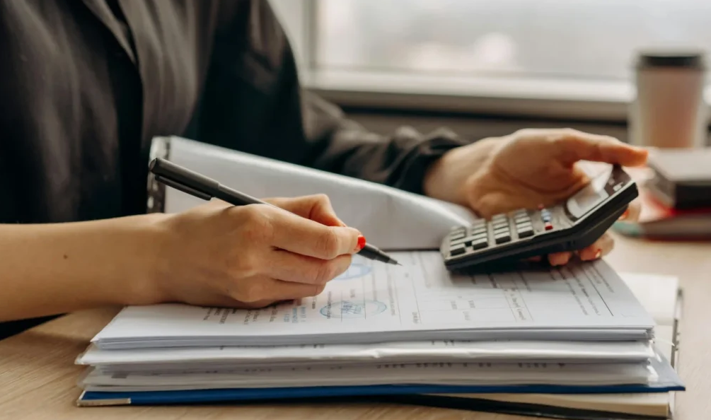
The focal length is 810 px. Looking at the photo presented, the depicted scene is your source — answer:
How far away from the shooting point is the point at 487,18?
1.47 metres

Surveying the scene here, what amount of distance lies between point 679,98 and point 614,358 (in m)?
0.76

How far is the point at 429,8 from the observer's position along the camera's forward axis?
149 centimetres

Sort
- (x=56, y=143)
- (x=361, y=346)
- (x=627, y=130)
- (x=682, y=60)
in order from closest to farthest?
(x=361, y=346) → (x=56, y=143) → (x=682, y=60) → (x=627, y=130)

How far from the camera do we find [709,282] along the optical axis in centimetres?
75

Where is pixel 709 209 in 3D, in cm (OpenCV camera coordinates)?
(39, 0, 90)

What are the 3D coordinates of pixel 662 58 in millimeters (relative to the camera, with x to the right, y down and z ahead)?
(427, -211, 1137)

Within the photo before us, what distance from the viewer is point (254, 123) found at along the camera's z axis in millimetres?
1019

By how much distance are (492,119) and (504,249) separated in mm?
797

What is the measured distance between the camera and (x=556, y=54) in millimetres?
1456

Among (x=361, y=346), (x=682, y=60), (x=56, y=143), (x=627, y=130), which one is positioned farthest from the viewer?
(x=627, y=130)

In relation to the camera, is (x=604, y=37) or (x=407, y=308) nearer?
(x=407, y=308)

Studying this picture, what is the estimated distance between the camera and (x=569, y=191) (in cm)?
76

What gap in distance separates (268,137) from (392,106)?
459 millimetres

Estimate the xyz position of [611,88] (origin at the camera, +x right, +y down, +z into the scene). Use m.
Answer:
(0.44, -0.21, 1.41)

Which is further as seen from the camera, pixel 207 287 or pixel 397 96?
pixel 397 96

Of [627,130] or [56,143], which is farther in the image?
[627,130]

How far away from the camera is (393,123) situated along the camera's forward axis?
145 centimetres

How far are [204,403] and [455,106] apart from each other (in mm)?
991

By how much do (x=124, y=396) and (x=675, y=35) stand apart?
3.95ft

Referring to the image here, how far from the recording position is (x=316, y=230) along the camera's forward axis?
21.7 inches

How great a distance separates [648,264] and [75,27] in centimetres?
60

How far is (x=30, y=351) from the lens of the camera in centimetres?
57
